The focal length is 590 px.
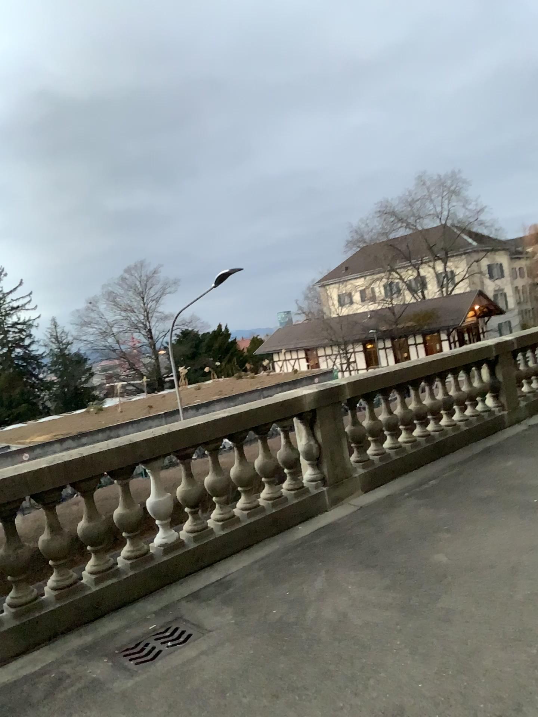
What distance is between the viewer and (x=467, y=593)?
321cm

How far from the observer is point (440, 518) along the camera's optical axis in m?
4.47

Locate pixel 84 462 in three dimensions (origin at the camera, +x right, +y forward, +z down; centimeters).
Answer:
(-121, 390, 73)

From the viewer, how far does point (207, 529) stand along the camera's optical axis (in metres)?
4.54

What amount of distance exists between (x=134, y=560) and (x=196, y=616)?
692 millimetres

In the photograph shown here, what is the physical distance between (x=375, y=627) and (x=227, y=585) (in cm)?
129

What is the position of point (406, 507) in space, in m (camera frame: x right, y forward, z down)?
(1.14, 4.89, 1.29)

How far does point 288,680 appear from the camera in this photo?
2.73m

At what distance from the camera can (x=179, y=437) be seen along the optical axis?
437cm

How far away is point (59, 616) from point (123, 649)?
22.4 inches

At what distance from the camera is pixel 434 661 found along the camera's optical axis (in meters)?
2.65

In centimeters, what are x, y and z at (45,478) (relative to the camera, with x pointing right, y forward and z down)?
(-140, 372, 80)

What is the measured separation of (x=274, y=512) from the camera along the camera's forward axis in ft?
16.2

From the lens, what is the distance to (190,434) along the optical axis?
4434mm

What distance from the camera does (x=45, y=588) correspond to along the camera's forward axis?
12.2ft

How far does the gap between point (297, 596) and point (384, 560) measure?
0.65 m
